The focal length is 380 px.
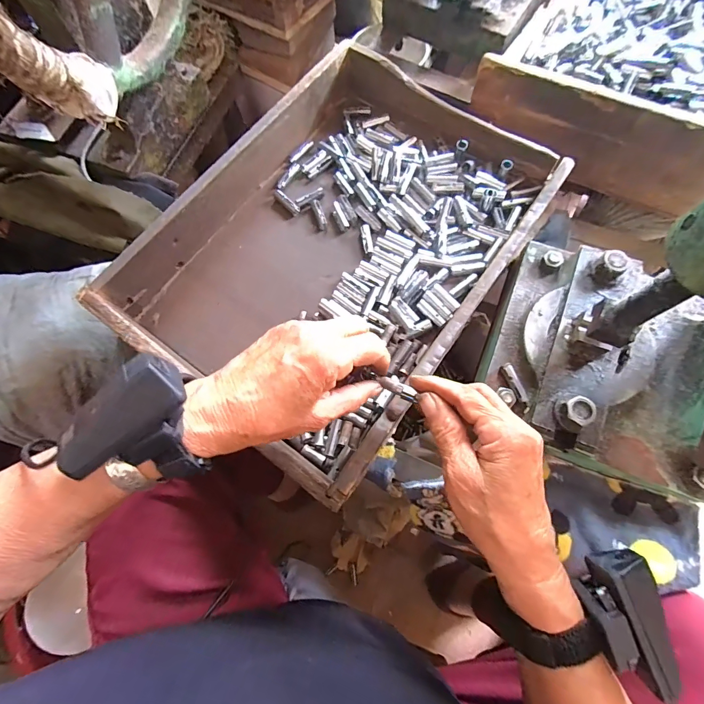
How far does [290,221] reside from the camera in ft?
1.560

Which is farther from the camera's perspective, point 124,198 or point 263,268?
point 124,198

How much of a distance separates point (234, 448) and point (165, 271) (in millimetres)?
284

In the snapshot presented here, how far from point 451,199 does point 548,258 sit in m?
0.130

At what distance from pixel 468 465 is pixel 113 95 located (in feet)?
1.666

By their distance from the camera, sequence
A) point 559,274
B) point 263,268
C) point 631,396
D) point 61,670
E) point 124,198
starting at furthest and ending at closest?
1. point 124,198
2. point 263,268
3. point 559,274
4. point 631,396
5. point 61,670

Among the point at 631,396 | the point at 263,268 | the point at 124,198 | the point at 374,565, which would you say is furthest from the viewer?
the point at 374,565

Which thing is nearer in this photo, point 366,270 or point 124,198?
point 366,270

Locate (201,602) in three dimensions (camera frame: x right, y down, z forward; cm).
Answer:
(-14.5, 24.0, 36.1)

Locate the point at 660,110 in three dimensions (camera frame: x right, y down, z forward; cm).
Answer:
(33.3, -26.1, 40.6)

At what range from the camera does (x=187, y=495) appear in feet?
1.205

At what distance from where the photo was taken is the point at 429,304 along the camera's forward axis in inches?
16.37

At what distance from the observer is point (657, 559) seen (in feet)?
1.120

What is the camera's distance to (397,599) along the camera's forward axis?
2.384ft

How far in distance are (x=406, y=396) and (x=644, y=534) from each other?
273 millimetres

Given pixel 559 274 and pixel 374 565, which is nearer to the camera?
pixel 559 274

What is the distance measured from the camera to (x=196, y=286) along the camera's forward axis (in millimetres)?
450

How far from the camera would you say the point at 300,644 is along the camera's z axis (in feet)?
0.874

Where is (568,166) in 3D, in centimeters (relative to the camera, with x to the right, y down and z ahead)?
(24.2, -20.7, 41.9)

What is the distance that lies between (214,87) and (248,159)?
1.038 feet

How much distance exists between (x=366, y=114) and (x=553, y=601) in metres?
0.570

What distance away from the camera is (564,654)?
0.221 metres

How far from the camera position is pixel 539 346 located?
0.368 meters
